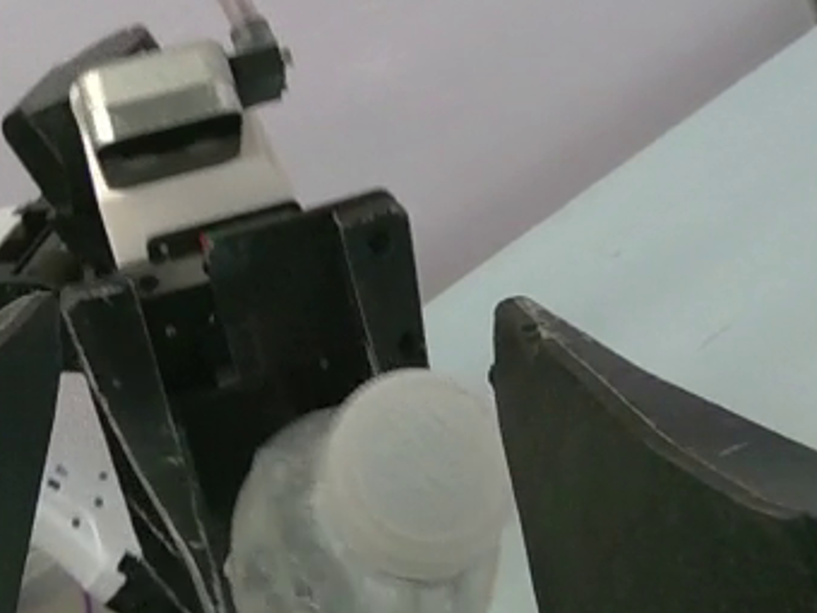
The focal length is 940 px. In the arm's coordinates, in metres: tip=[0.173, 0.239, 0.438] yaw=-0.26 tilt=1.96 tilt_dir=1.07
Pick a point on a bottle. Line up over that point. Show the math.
Bottle: at (371, 508)
Where the gripper would land: (354, 429)
Error right in the picture ≈ -0.003 m
Error up in the picture ≈ -0.010 m
Picture right, in the arm's axes = (cos(yaw), sin(yaw)) = (cos(-0.26), sin(-0.26)) = (0.966, -0.257)
Picture up, in the arm's axes = (-sin(yaw), cos(yaw)) = (0.257, 0.966)
Move = error right * picture right + error up * picture up = -0.003 * (0.966, -0.257) + (-0.010) * (0.257, 0.966) = (-0.005, -0.009) m
New position = tip + move = (0.173, 0.239) + (-0.005, -0.009) = (0.168, 0.230) m
Distance to move = sqrt((-0.005)^2 + (-0.009)^2) = 0.010 m
Lined up before the move (within 0.02 m)? 0.010 < 0.02, so yes
